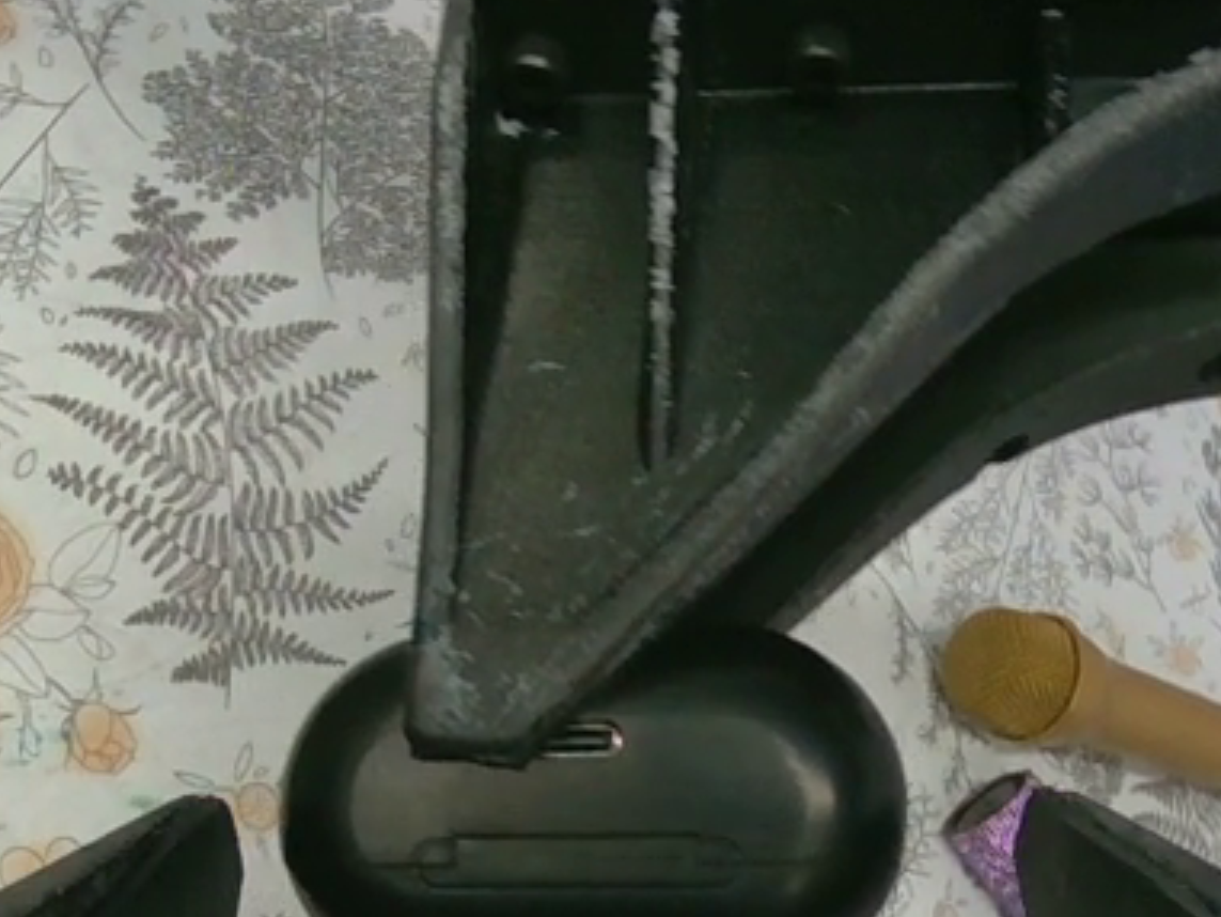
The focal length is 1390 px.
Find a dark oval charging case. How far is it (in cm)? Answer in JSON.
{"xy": [671, 864], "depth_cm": 13.8}
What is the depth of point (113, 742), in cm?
35.8
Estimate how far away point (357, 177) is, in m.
0.45
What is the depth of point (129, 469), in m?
0.38
